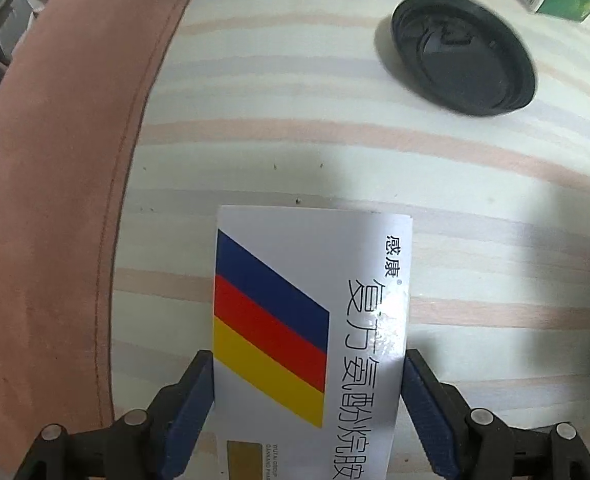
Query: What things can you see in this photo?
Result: White box with coloured stripes, round black object, striped cloth, brown material, gripper fingers, part of something green
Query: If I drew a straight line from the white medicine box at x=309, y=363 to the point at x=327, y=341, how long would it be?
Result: 1.0 cm
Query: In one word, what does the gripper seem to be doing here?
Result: Grasping
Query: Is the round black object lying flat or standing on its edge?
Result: It is lying flat on the striped surface.
